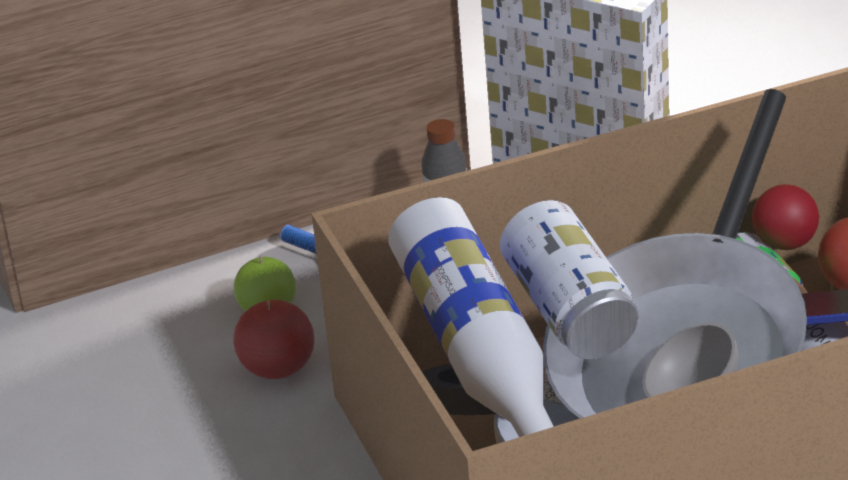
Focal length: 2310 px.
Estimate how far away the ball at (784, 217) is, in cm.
227.5
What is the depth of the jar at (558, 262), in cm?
217.2
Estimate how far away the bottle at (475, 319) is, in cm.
203.5
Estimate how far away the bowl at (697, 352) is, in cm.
213.8
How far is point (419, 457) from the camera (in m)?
2.025
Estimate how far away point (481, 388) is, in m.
2.002
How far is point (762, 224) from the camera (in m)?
2.306
